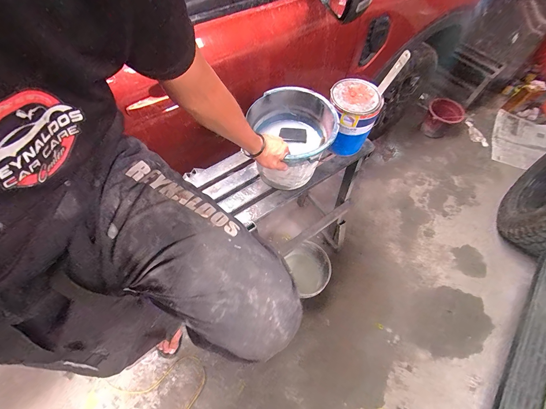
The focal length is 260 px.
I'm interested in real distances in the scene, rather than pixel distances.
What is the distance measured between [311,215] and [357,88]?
3.673 feet

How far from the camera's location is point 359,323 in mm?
1646

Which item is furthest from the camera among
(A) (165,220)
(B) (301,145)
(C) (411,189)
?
(C) (411,189)

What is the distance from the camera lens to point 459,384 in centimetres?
148.1

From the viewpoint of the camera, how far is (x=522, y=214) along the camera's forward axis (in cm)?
166.9

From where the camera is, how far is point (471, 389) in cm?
147.3

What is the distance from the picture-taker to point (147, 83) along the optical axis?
0.78m

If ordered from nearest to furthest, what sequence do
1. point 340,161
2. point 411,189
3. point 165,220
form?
point 165,220
point 340,161
point 411,189

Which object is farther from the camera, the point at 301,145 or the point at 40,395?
the point at 40,395

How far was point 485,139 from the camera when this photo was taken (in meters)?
2.16

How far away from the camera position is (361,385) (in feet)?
4.87

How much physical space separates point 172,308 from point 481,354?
1974mm

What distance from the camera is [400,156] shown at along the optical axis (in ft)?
7.05

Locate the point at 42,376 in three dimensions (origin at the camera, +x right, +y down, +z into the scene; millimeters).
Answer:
(-1252, 931, 1418)

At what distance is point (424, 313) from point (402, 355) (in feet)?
0.95

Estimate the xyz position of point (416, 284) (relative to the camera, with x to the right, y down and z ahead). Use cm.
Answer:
(94.6, 52.9, 172.7)

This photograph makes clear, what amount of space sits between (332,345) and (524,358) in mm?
881

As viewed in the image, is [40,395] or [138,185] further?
[40,395]

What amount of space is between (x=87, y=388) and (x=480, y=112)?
3.35 m

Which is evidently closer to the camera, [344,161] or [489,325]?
[344,161]

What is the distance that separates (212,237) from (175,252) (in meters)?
0.05

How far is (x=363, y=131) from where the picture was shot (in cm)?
86.5

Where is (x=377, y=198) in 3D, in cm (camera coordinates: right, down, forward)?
(78.9, -4.8, 197.0)
